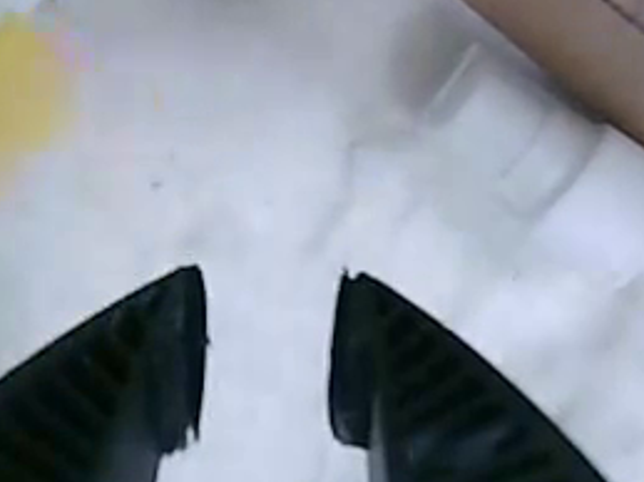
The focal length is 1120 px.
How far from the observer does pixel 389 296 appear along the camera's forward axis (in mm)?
136

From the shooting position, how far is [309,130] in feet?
0.653

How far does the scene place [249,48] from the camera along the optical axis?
198mm

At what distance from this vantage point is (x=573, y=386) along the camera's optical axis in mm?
205

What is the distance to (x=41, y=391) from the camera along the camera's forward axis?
0.115 meters

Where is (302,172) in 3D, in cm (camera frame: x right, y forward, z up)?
(-0.4, 19.9, 1.2)

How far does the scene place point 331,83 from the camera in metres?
0.200

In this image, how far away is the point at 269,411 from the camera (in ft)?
0.647

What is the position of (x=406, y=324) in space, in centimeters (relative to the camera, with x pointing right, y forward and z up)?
(1.0, 13.0, -1.0)

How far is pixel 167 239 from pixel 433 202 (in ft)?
0.157

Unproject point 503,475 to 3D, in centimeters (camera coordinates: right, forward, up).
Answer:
(1.7, 10.4, -2.1)

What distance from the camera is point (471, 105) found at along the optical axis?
19.1 centimetres

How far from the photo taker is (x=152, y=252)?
19.8 cm
